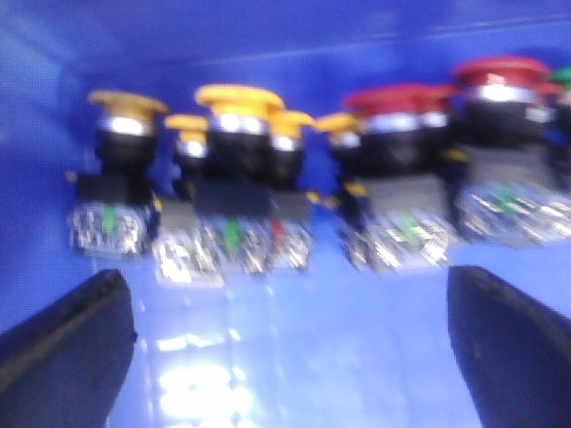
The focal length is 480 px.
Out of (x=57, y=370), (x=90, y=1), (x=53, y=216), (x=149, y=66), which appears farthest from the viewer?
(x=149, y=66)

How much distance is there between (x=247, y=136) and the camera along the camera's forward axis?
0.196 metres

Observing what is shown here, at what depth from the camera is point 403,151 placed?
19.7 cm

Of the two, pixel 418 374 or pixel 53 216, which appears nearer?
pixel 53 216

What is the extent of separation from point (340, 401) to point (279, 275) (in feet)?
0.235

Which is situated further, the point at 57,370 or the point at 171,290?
the point at 171,290

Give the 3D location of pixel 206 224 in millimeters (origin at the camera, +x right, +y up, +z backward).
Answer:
(-32, -4, -196)

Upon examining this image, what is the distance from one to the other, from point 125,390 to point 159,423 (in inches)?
0.96

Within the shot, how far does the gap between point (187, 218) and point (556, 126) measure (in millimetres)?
183

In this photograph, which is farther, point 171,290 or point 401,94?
point 171,290

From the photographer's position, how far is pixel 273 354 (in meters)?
0.254

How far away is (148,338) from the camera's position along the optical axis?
0.831ft

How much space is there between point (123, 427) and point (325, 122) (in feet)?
0.610

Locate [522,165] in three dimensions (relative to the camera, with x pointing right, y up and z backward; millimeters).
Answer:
(98, 20, -198)

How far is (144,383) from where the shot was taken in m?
0.254

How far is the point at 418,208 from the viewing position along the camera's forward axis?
19.7cm

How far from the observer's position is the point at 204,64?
0.246 m

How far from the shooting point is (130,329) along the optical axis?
10.4cm

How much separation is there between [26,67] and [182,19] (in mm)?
67

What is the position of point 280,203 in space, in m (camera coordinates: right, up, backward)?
(-0.003, 0.005, -0.224)

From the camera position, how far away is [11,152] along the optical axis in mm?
187

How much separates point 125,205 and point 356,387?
149mm

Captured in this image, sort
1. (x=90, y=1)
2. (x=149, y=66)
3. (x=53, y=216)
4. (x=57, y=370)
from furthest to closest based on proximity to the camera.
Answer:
1. (x=149, y=66)
2. (x=53, y=216)
3. (x=90, y=1)
4. (x=57, y=370)
